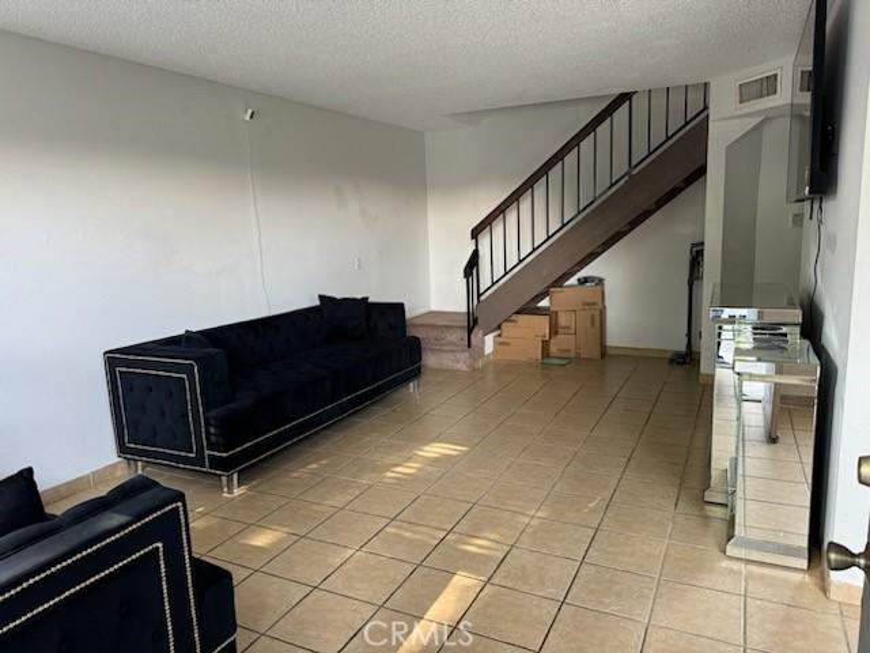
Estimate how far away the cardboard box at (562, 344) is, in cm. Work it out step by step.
Edges: (549, 346), (576, 346)
Physical size ~ 28.5 cm
Size in pixels = 576 - 549 = 27 px
Focal length ~ 600 px
Depth = focal length * physical size / size in pixels = 600 * 28.5 / 27 = 633.3 cm
